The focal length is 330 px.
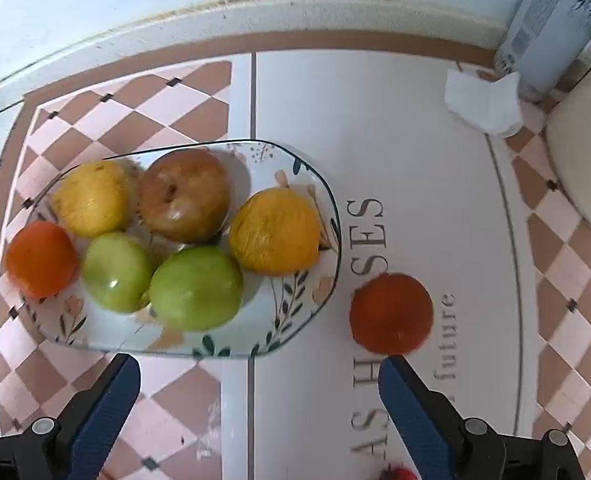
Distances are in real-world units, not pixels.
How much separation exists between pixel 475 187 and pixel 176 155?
0.811 feet

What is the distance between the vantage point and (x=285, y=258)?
19.2 centimetres

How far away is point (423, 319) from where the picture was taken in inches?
7.32

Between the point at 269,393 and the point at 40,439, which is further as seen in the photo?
the point at 269,393

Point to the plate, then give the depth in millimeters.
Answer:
[208,345], 205 millimeters

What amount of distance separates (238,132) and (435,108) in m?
0.192

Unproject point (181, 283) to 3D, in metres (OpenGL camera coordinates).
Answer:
(-0.067, -0.025, -0.183)

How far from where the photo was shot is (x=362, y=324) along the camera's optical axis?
0.194m

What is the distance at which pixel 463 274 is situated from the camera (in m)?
0.240

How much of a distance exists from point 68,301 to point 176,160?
15.9cm

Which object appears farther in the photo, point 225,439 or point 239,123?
point 239,123

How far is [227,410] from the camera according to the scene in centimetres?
21.5

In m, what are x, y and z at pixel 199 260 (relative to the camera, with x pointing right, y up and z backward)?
(-0.057, -0.012, -0.188)

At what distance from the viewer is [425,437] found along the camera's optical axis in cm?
7.3

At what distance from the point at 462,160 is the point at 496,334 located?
0.154 meters

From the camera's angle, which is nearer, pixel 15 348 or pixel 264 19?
pixel 15 348

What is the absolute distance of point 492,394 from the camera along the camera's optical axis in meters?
0.212

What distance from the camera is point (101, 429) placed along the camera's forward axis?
69 mm
